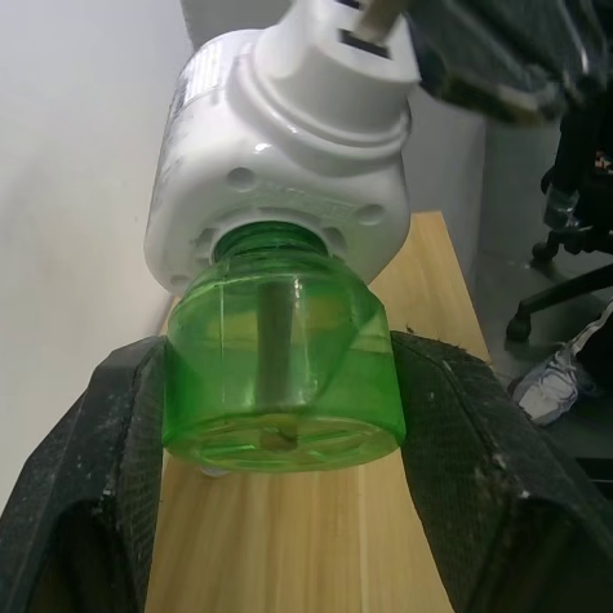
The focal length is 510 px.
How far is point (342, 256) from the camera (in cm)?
10.9
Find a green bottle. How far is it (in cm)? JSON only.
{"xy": [281, 383], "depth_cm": 8.1}
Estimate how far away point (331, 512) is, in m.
0.313
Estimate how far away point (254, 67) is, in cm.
8.5
